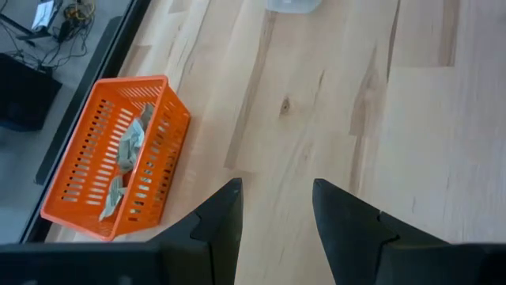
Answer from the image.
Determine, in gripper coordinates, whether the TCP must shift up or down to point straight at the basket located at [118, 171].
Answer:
down
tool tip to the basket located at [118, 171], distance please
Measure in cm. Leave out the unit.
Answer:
25.3
